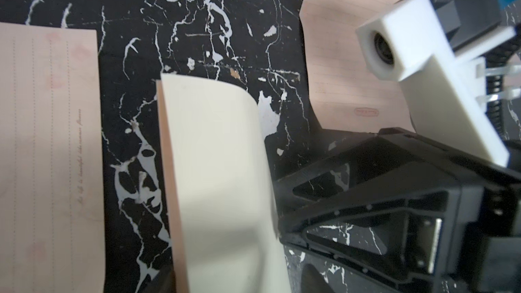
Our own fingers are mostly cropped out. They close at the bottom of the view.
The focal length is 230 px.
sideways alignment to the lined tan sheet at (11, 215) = left by 11.2 cm
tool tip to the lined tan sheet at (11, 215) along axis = 2.4 cm
